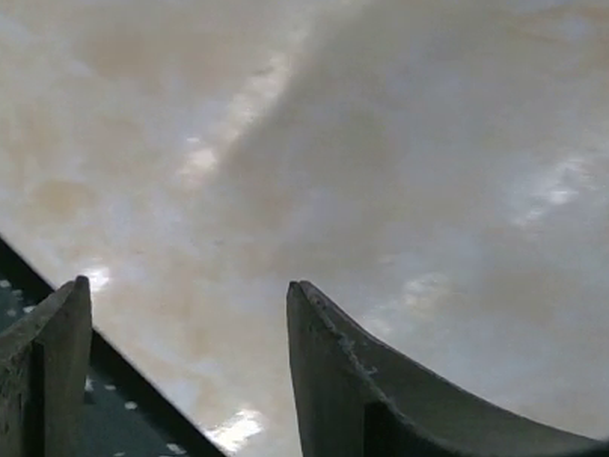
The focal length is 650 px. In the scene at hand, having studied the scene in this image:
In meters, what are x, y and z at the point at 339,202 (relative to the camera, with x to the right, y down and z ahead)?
(0.009, -0.008, 0.192)

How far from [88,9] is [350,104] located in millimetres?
82

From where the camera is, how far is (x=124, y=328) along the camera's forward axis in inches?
8.79

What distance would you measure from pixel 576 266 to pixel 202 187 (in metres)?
0.106

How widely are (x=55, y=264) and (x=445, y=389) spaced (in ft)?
0.545

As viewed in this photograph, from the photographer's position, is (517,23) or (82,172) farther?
(82,172)

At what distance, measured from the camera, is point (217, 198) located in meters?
0.199

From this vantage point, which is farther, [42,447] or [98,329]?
[98,329]

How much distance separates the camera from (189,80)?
0.612ft

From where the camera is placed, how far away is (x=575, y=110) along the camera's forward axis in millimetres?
172

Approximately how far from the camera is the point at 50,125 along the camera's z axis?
0.200 meters

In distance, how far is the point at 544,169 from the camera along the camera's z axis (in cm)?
17.9

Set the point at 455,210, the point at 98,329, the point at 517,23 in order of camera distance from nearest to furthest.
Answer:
the point at 517,23
the point at 455,210
the point at 98,329

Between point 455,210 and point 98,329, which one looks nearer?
point 455,210

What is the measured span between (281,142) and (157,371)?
3.77 inches

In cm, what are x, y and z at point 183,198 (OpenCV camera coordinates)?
(-3.8, -0.9, 20.1)

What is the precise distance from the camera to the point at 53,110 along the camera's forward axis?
0.197 m

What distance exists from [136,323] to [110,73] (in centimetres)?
8.6

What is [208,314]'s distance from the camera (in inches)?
8.45

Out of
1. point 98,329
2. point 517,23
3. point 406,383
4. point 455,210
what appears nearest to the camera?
point 406,383

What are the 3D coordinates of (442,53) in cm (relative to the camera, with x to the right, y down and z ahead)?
(3.5, -4.5, 17.2)

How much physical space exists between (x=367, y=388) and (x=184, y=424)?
0.536 feet

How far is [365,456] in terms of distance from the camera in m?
0.083
